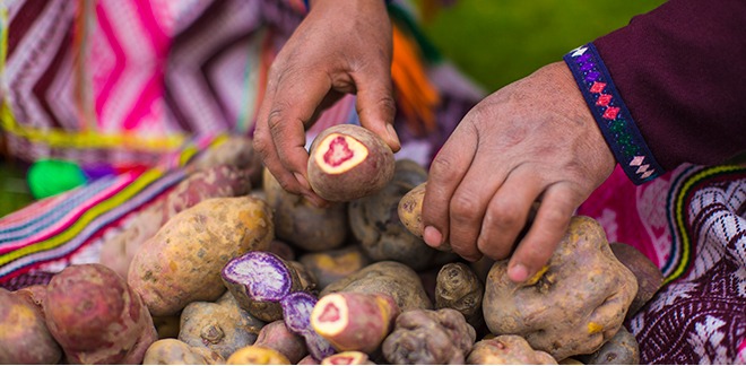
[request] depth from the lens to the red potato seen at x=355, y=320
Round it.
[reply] I'd say 56 cm.
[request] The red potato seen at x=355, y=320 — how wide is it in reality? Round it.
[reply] Maybe 3 cm.
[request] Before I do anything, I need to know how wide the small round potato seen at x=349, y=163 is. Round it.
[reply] Approximately 4 cm.
